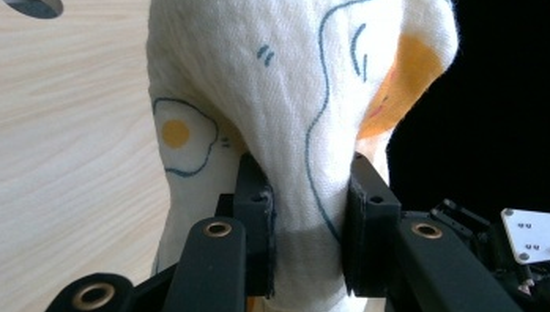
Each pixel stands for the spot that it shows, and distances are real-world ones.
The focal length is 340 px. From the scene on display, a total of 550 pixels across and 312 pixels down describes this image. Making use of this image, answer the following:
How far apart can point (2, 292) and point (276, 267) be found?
0.195 meters

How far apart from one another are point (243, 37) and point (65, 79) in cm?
27.6

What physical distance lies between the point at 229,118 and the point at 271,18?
27mm

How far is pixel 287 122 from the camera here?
0.267 ft

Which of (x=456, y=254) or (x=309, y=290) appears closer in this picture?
(x=456, y=254)

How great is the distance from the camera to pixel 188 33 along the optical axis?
8.1cm

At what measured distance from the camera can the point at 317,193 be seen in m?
0.085

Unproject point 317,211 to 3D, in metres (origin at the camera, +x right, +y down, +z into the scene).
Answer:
(0.011, 0.014, 0.087)

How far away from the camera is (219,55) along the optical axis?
7.9 centimetres

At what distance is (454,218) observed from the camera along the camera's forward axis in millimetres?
399

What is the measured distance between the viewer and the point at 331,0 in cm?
7.7

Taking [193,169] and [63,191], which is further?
[63,191]

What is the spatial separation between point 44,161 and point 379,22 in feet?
0.835

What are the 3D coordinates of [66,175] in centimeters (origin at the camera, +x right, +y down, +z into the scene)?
(-15.3, 1.5, 24.9)

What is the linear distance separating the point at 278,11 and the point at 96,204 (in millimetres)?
231

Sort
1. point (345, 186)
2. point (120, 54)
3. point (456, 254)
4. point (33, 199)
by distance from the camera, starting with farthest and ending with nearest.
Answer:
point (120, 54)
point (33, 199)
point (345, 186)
point (456, 254)

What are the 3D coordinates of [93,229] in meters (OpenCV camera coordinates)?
(-0.130, 0.052, 0.242)

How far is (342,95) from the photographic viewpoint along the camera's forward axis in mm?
82

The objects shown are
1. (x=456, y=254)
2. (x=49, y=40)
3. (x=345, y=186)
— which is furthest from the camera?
(x=49, y=40)

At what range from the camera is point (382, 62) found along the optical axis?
0.277 feet

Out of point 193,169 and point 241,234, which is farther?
point 193,169

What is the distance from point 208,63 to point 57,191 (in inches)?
8.50

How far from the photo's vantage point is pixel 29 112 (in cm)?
25.6
